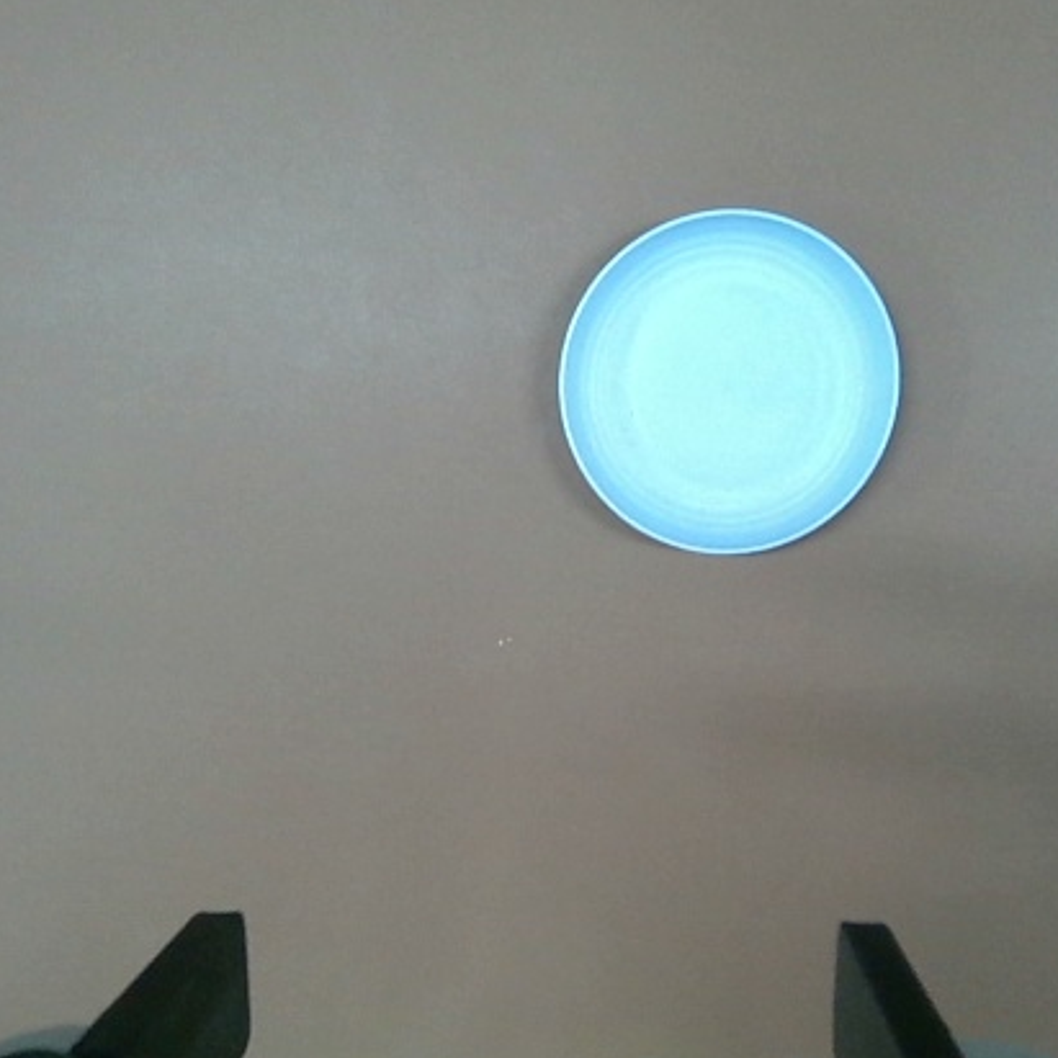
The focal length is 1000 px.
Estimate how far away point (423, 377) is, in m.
0.618
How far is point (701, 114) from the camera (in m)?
0.581
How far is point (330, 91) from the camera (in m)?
0.589
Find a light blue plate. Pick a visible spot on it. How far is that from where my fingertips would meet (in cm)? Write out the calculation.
Where the fingertips would meet: at (542, 980), depth ≈ 16.4 cm
Light blue plate: at (732, 361), depth ≈ 60.1 cm
Forward = object depth - fingertip depth = 60.1 - 16.4 = 43.7 cm
Right of the fingertips ≈ 8.7 cm
Down from the fingertips ≈ -20.8 cm
Distance = √(forward² + right² + down²) = √(43.7² + 8.7² + (-20.8)²) = 49.2 cm
